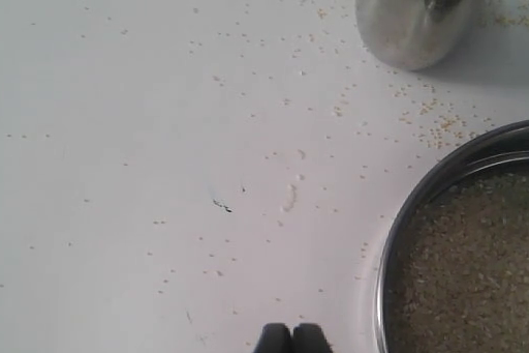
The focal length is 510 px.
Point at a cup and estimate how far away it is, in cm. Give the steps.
Location: (409, 36)
Endpoints: (361, 35), (461, 35)
Apparent size = 461 - 361 = 100 px
Physical size ~ 6.1 cm
Distance = focal length * physical size / apparent size = 510 * 6.1 / 100 = 31.1 cm
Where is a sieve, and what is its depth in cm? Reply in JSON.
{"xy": [389, 259], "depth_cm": 25.8}
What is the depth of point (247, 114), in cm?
33.8
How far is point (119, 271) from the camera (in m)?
0.31
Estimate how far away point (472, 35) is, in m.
0.35
